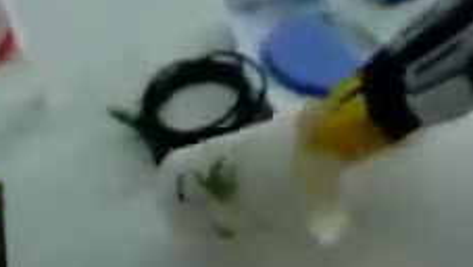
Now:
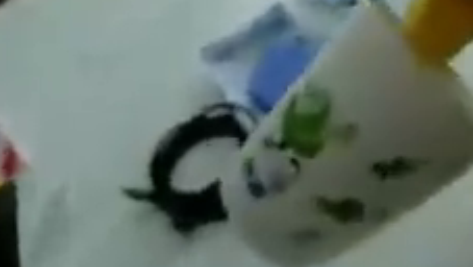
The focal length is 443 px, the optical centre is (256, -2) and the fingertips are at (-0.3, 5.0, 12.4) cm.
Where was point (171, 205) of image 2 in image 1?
[155, 139]
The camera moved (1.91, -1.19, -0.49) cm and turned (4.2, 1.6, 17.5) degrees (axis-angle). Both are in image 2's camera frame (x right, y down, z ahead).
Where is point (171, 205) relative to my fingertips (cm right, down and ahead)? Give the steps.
In image 1: (155, 139)
Lens distortion: too large to triangulate
Depth by eye: about 28.7 cm
Right of the camera: about -6.0 cm
Down from the camera: about 14.7 cm
Offset = (right, down, depth) - fingertips = (-6.0, 14.7, 28.7) - (-0.3, 5.0, 12.4) = (-5.7, 9.7, 16.3) cm
Would the fingertips close on that exact spot? no
